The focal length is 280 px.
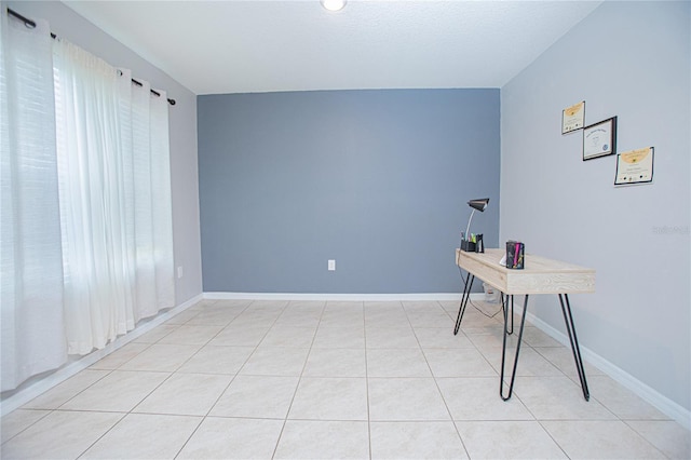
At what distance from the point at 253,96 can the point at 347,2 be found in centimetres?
180

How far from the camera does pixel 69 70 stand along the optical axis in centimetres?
175

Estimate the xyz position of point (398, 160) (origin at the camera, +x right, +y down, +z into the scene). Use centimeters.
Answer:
(62, -81, 321)

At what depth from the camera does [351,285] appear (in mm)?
3330

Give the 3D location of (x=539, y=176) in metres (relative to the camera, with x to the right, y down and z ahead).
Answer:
(1.77, -0.49, 2.51)

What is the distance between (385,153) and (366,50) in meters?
1.11

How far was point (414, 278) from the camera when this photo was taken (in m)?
3.29

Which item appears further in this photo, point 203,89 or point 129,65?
point 203,89

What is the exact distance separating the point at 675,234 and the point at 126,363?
11.4 ft

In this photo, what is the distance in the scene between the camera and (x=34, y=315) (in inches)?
60.0

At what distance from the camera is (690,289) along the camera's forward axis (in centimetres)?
137

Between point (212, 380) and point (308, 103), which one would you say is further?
point (308, 103)

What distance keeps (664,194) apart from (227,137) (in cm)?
373

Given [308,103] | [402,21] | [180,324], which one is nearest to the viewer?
[402,21]

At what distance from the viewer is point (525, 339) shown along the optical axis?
7.59ft

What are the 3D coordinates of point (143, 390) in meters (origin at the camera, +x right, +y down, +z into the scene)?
(-1.24, 0.98, 1.69)

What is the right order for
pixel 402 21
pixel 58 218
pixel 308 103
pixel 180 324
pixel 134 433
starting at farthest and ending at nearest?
pixel 308 103 > pixel 180 324 > pixel 402 21 > pixel 58 218 > pixel 134 433

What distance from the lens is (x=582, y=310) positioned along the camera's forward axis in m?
2.01

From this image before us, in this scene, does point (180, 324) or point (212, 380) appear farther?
point (180, 324)

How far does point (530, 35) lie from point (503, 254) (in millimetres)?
1740

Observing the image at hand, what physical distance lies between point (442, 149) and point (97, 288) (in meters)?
3.38

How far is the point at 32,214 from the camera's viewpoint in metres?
1.52

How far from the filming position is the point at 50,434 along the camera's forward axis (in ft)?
4.45
